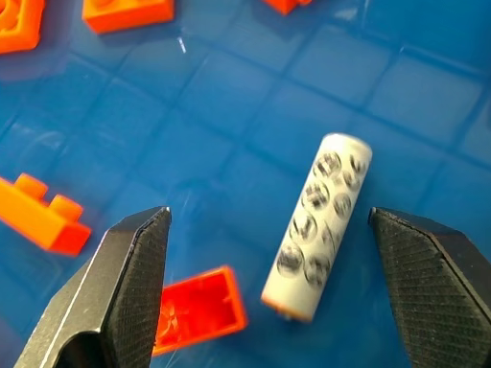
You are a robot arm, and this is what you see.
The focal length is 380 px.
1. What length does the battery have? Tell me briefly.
50 mm.
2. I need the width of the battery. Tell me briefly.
Around 14 mm across.
